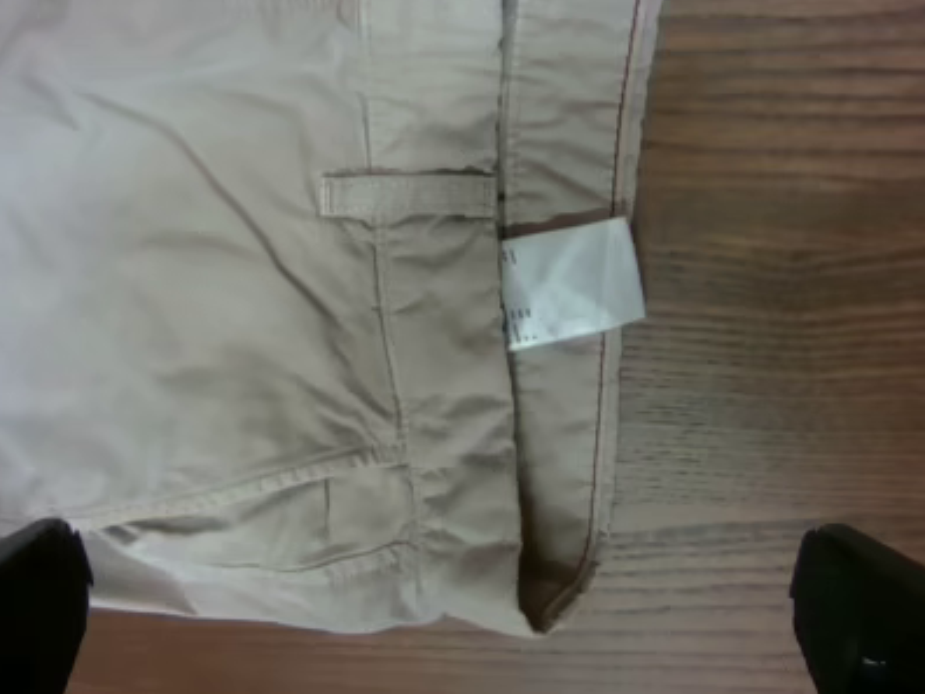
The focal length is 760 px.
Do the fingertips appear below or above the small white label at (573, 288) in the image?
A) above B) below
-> B
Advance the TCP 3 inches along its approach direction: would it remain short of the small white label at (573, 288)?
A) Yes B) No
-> A
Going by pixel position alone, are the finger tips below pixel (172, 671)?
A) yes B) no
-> B
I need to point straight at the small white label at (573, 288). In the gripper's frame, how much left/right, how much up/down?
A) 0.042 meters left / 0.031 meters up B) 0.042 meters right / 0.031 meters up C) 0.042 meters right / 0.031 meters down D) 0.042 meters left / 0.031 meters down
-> C
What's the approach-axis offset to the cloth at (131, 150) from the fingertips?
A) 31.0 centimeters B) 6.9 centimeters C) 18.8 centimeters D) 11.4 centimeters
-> C
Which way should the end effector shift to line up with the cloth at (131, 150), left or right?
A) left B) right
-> A
